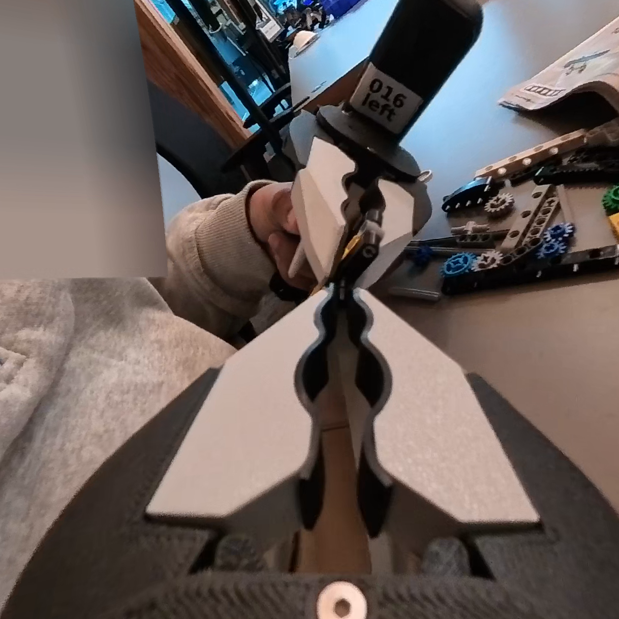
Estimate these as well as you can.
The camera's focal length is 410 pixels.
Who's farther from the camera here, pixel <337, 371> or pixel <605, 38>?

Comparing how far pixel <337, 371> and pixel <605, 38> are from the camera, the farther is pixel <605, 38>.

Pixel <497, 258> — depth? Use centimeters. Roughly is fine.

The camera is separated from pixel <497, 258> by 21cm.

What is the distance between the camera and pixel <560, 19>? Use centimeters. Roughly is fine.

The estimated depth of pixel <560, 19> from the camera is 39cm.

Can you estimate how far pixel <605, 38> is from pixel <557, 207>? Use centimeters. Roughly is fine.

Going straight from pixel <557, 207> to pixel <605, 38> covers 21cm.

